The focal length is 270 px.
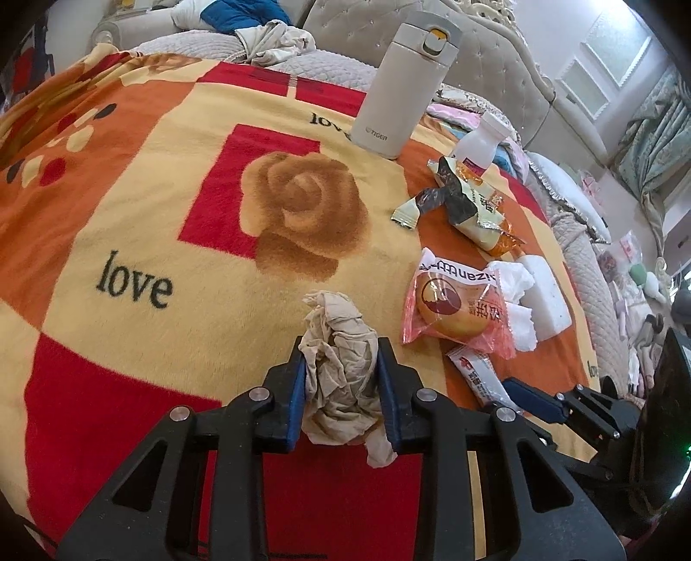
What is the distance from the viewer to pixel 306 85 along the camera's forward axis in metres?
0.328

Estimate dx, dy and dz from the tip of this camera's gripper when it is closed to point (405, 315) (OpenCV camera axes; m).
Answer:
(0.041, -0.014, 0.034)

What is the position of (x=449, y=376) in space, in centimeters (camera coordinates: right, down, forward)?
(7.2, 6.3, 15.9)

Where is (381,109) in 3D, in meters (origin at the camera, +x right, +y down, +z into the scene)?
(0.040, -0.172, 0.223)

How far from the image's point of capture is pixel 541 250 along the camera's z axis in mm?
316

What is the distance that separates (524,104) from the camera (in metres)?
0.995

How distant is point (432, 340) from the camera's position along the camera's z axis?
0.169 meters

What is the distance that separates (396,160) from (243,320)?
0.776 ft

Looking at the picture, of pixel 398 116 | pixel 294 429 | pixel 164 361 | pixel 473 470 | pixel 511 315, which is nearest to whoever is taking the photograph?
pixel 294 429

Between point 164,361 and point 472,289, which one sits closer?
point 164,361

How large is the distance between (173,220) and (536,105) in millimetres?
1815

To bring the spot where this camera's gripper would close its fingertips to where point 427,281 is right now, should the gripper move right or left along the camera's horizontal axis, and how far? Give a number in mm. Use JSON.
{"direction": "right", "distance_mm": 54}

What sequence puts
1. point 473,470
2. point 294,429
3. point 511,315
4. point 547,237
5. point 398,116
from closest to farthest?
point 294,429
point 473,470
point 511,315
point 398,116
point 547,237

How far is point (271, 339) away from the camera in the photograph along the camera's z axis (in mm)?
135

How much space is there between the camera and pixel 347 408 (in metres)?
0.098

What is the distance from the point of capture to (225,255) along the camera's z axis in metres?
0.149

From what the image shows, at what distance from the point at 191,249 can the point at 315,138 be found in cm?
17.4

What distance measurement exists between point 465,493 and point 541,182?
1.643 m

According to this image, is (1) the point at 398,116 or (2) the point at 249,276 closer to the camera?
(2) the point at 249,276

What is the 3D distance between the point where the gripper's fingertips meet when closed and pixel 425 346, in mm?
65

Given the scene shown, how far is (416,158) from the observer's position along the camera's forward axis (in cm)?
29.4

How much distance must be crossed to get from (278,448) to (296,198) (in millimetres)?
169

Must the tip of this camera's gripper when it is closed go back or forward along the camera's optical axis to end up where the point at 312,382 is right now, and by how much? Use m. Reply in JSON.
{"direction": "back", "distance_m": 0.032}

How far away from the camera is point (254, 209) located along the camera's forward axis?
0.567 ft

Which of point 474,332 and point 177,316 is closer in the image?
point 177,316

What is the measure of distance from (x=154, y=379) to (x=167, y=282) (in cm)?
5.6

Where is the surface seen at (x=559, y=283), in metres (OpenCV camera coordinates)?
(0.308, 0.001, 0.285)
